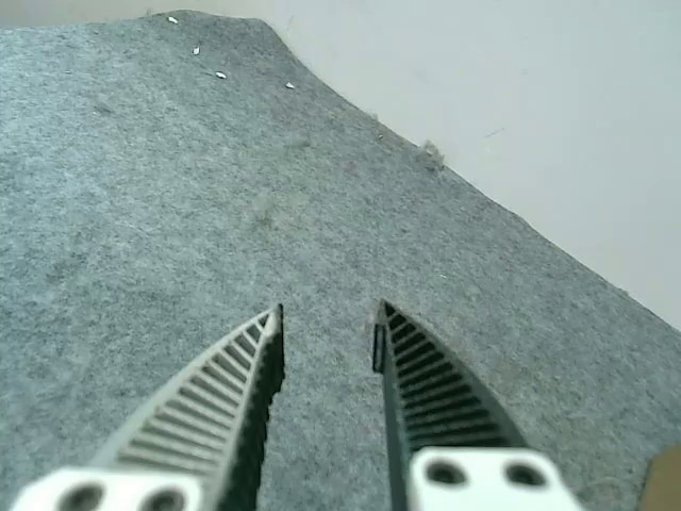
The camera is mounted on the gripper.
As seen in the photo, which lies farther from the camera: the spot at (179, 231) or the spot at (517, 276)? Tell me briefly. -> The spot at (517, 276).
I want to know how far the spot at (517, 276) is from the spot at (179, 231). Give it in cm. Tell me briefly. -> approx 25.6 centimeters
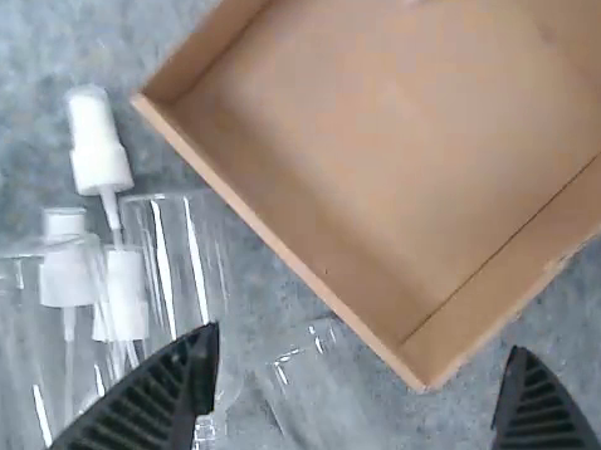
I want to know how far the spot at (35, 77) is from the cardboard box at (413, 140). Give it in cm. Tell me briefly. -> approx 17.8 centimeters
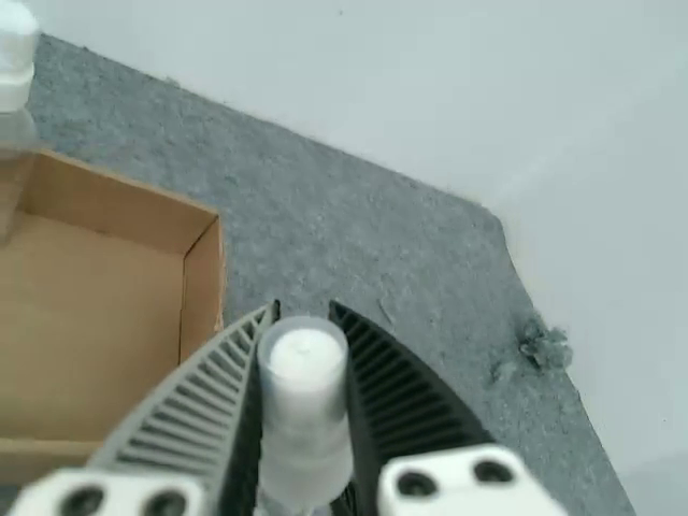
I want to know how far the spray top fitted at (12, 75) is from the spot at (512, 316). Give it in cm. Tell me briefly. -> approx 59.7 centimeters
